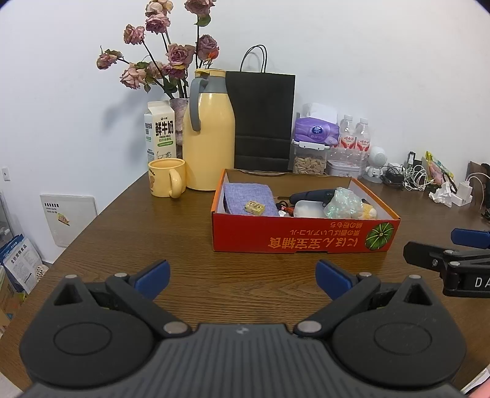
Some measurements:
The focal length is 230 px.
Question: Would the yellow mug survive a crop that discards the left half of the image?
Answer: no

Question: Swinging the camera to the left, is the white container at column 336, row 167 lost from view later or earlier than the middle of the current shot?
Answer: earlier

